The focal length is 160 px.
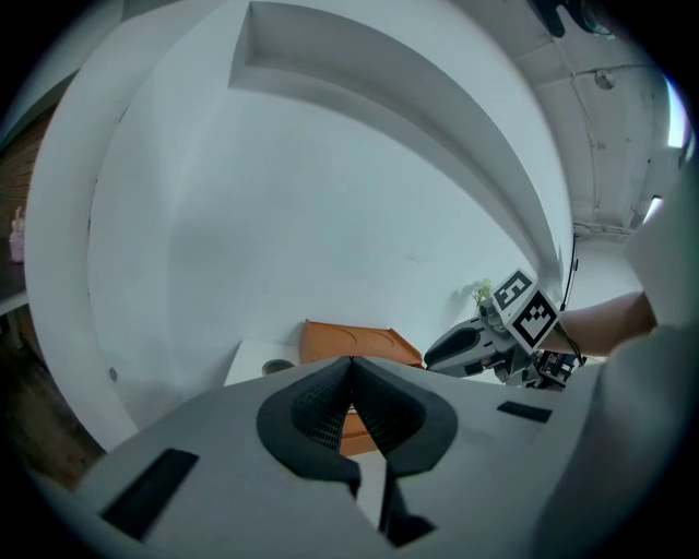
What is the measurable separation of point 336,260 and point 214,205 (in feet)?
0.964

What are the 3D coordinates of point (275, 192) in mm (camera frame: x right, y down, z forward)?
(-157, -180, 305)

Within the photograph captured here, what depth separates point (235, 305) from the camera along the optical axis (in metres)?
0.321

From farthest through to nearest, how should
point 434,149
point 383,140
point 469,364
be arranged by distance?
point 434,149, point 383,140, point 469,364

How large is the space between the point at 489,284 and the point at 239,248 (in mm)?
723

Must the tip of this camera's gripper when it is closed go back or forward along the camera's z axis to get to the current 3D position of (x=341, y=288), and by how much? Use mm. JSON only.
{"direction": "forward", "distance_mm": 289}

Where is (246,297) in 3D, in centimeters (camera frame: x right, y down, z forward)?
(-23.0, 4.2, 32.7)

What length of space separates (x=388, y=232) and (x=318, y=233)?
179mm

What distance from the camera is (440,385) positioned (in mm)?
65

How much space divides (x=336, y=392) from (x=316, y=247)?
31.3 centimetres

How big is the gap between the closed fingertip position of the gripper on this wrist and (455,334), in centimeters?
22.3

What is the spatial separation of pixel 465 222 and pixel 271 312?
678mm

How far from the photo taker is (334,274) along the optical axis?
386mm

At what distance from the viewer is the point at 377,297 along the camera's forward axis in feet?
1.440

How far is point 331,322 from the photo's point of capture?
0.407m

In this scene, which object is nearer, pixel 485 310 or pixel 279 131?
pixel 485 310

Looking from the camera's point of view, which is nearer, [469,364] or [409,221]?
[469,364]

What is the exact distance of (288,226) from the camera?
0.330m

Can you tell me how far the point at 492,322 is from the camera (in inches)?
7.22

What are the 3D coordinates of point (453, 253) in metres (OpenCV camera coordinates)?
(0.355, -0.085, 0.513)

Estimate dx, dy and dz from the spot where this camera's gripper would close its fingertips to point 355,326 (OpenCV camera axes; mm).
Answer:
(5, 77, 318)

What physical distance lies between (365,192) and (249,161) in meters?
0.269

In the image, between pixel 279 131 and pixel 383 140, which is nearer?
pixel 279 131

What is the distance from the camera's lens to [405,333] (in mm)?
506

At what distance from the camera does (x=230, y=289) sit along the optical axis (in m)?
0.312

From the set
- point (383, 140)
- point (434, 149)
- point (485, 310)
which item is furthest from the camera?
point (434, 149)

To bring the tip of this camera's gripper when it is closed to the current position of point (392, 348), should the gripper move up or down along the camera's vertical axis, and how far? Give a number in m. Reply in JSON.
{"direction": "down", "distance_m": 0.114}
